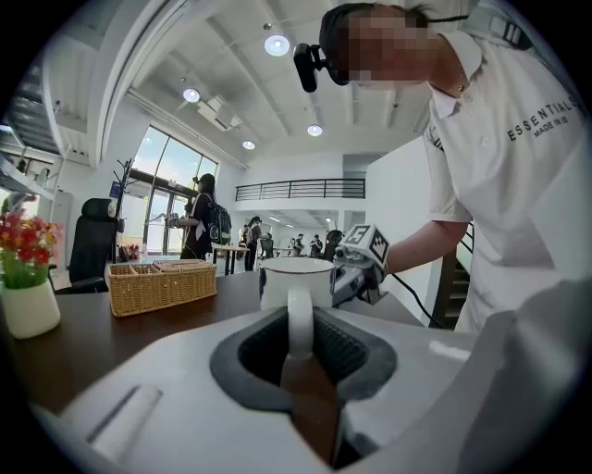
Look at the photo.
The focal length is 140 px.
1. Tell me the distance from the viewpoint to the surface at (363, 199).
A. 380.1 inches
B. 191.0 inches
B
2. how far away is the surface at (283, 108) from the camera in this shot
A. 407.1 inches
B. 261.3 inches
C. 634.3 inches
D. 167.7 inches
D
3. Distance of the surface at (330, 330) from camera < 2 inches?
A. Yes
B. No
B
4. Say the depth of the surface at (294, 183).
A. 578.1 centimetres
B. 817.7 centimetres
A
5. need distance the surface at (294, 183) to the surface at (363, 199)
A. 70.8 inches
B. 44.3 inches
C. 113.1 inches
C
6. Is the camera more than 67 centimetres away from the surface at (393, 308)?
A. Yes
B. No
B
